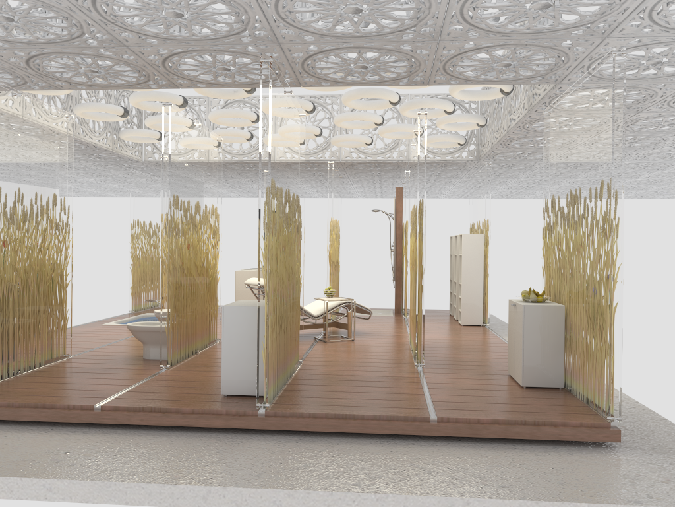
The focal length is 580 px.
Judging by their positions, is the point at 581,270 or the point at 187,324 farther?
the point at 187,324

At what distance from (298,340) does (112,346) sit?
2663 mm

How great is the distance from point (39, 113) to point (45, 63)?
2.16 ft

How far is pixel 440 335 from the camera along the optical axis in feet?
27.3

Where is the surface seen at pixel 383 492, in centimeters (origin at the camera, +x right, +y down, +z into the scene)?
(26, 133, 327)

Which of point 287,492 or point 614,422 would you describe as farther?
point 614,422

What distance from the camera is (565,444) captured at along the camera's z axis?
411cm

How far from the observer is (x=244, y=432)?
432 centimetres

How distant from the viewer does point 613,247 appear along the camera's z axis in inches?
162

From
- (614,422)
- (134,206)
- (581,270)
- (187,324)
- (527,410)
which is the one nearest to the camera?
(614,422)

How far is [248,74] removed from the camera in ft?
17.9

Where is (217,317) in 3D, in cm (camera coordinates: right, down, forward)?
(-151, 81, 736)

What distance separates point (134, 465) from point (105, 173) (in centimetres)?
1016

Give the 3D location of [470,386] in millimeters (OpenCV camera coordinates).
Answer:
(1169, 1169, 5143)

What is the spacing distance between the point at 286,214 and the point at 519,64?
7.78ft

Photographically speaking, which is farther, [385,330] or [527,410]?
[385,330]

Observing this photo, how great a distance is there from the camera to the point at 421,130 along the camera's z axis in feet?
21.5

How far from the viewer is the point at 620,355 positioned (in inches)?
160

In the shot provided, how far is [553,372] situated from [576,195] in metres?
1.54

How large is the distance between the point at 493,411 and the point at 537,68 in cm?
298

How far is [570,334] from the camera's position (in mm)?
4934

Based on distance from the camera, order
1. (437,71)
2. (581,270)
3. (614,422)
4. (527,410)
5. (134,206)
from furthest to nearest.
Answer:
(134,206)
(437,71)
(581,270)
(527,410)
(614,422)

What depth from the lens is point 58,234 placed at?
236 inches
